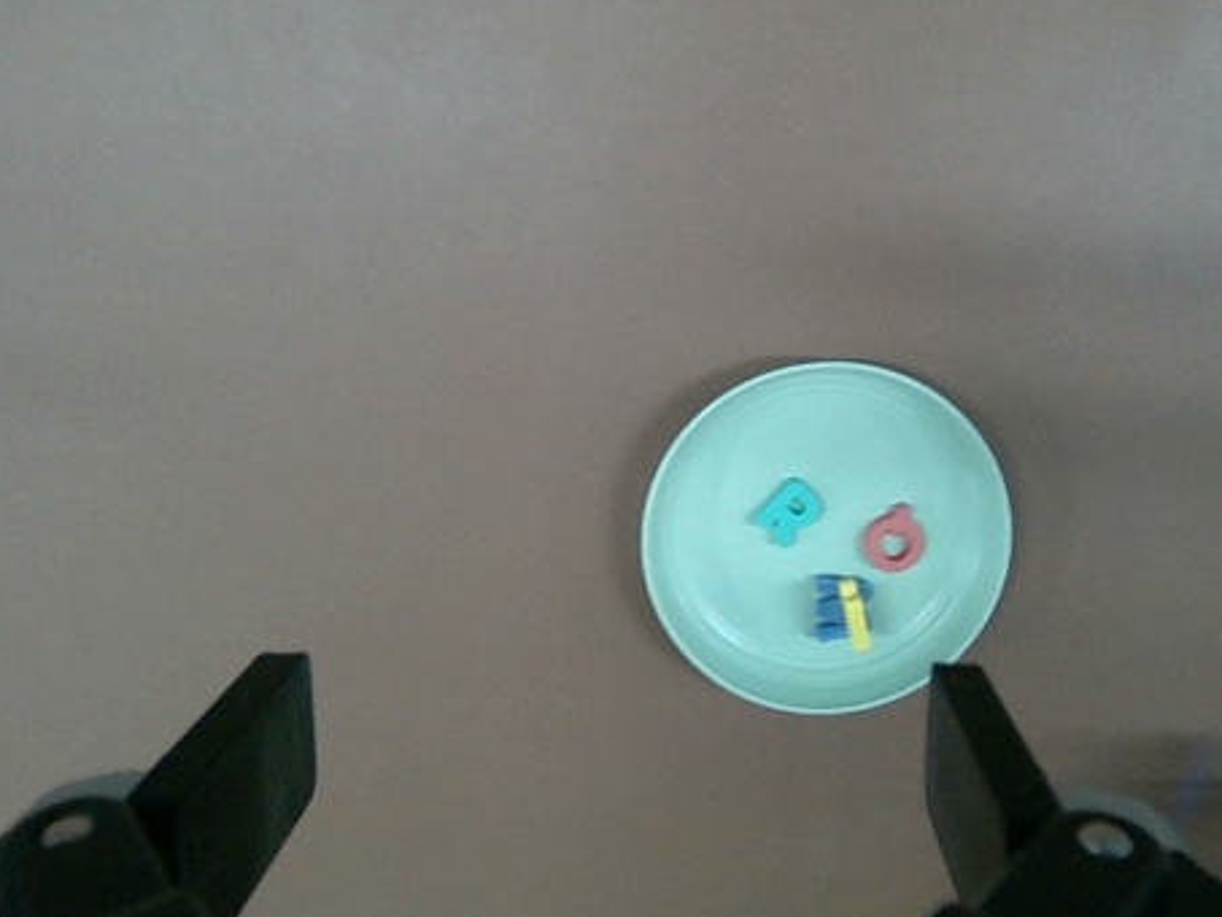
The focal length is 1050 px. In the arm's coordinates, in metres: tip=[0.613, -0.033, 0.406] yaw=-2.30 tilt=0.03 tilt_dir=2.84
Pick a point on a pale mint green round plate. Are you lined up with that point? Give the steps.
Pale mint green round plate: at (861, 432)
Where the gripper would land: (660, 348)
Gap right in the image ≈ 0.109 m
Gap up in the image ≈ -0.049 m
Image right, in the arm's axes = (cos(yaw), sin(yaw)) = (cos(-2.30), sin(-2.30)) = (-0.666, -0.746)
Image up, in the arm's axes = (-sin(yaw), cos(yaw)) = (0.746, -0.666)
Move = gap right × image right + gap up × image up = 0.109 × (-0.666, -0.746) + (-0.049) × (0.746, -0.666) = (-0.109, -0.049) m
Goal = tip + move = (0.613, -0.033) + (-0.109, -0.049) = (0.504, -0.082) m
Distance to move = √((-0.109)² + (-0.049)²) = 0.120 m
Lined up (within 0.02 m)? 0.120 ≥ 0.02, so no
